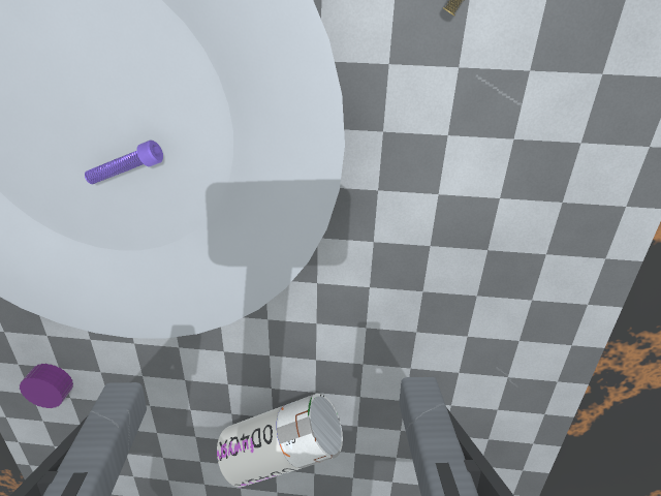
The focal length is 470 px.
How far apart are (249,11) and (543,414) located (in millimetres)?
237

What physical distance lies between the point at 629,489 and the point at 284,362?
218 mm

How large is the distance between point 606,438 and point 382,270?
164 millimetres

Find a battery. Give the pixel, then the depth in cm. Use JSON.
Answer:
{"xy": [280, 441], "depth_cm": 23.9}

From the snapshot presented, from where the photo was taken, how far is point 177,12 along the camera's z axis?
162mm

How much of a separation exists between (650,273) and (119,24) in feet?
0.763

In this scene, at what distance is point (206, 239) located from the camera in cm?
20.7

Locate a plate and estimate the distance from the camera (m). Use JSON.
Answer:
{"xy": [215, 177], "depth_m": 0.193}

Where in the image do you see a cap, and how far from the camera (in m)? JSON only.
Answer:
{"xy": [46, 385], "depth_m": 0.261}

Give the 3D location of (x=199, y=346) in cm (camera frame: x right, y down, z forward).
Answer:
(-6.9, 5.2, 25.0)

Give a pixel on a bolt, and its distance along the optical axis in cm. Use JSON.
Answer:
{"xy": [127, 162], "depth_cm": 18.6}

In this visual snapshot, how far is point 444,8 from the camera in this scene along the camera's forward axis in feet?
0.502

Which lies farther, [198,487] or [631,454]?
[198,487]

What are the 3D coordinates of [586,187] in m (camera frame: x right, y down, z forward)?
(0.100, -0.024, 0.185)

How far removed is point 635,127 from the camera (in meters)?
0.171

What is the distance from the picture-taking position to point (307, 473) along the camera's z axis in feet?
0.978

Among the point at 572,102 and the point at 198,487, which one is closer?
the point at 572,102

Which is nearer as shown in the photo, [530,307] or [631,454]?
[530,307]

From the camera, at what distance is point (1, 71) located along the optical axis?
0.588 ft

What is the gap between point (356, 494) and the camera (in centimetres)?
30.4

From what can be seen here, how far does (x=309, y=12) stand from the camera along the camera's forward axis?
5.88 inches
